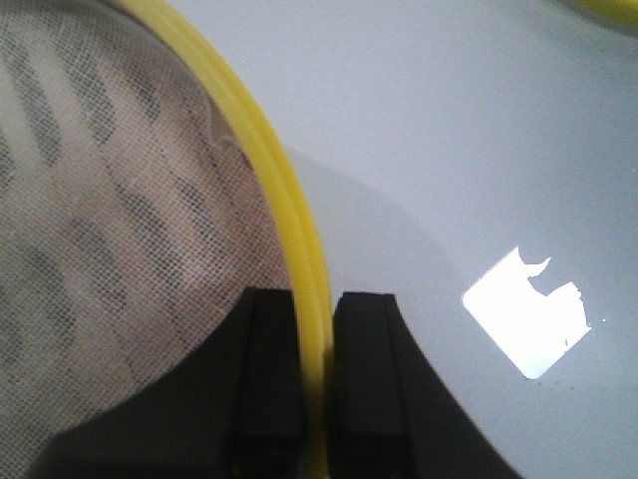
[request] If I'm looking through this camera, how far away is point (431,43)?
A. 24.8 centimeters
B. 260.5 centimeters
C. 54.3 centimeters
D. 118.9 centimeters
[reply] A. 24.8 centimeters
[request] What's the camera depth reading for point (192,273)?
A. 14.6 centimeters
B. 28.2 centimeters
[reply] A. 14.6 centimeters
[request] How far back from the lens is point (579,350)?
A. 35.5 centimeters
B. 54.1 centimeters
C. 23.2 centimeters
D. 82.6 centimeters
[reply] C. 23.2 centimeters
[request] how far away is point (364,74) from the camera in this shot
A. 13.5 centimeters
B. 24.5 centimeters
C. 44.5 centimeters
D. 7.5 centimeters
[reply] B. 24.5 centimeters
[request] How far from the camera would you say point (547,20) is?
A. 25.1 centimeters
B. 50.3 centimeters
[reply] A. 25.1 centimeters
